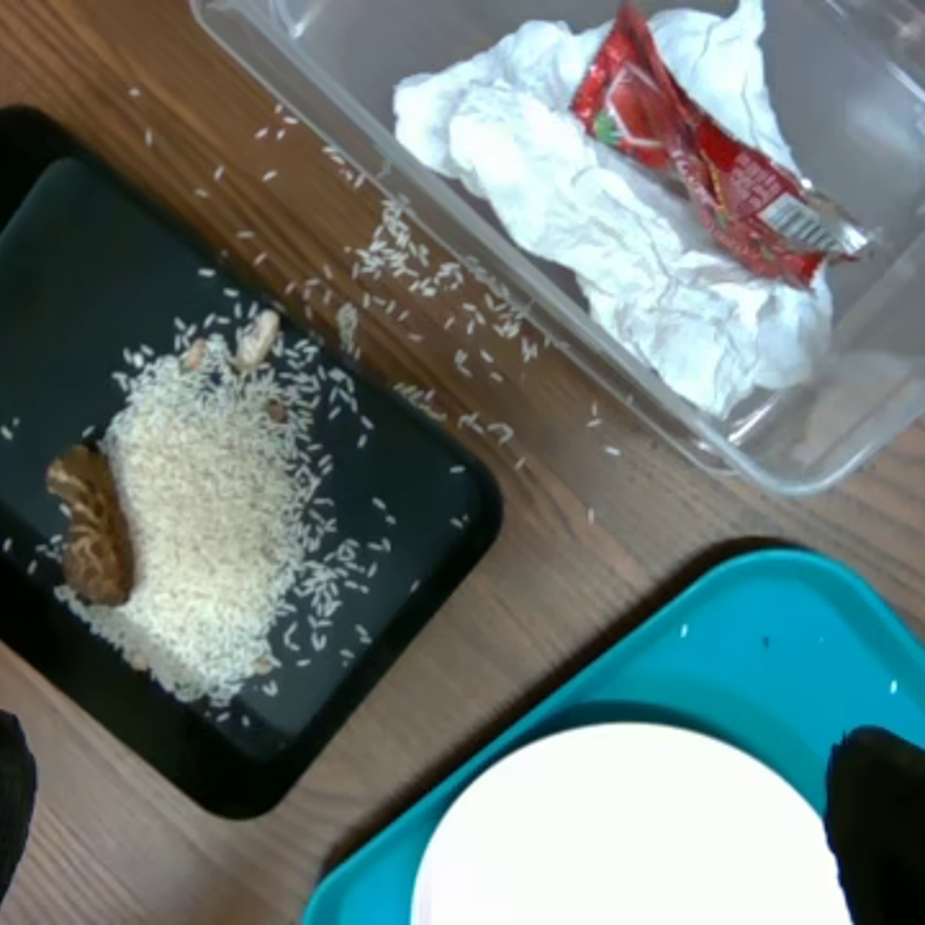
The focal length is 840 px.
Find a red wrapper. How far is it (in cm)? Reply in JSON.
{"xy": [777, 222], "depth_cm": 30.0}
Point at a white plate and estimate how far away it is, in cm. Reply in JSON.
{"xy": [628, 823], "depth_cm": 36.1}
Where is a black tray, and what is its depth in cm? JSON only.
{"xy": [34, 278], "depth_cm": 37.5}
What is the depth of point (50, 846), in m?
0.393
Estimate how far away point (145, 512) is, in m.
0.376
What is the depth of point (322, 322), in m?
0.367
